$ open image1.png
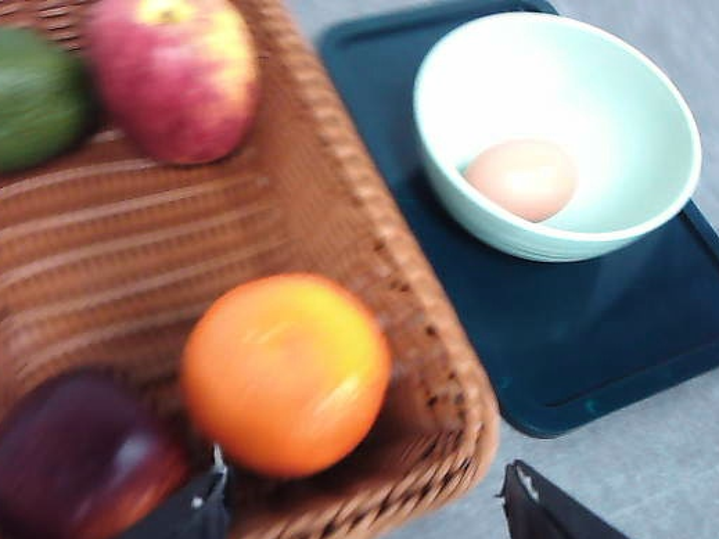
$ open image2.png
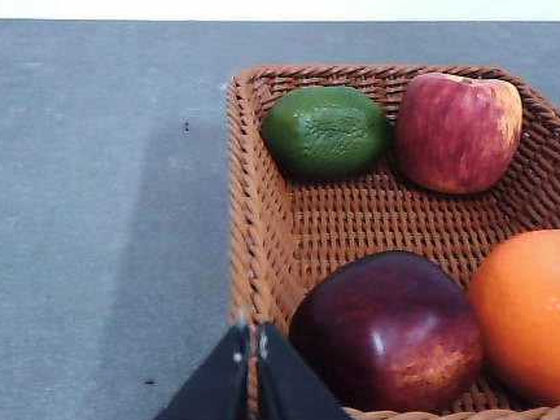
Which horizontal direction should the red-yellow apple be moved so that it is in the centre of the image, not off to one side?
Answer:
left
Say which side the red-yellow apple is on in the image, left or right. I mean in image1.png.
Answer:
left
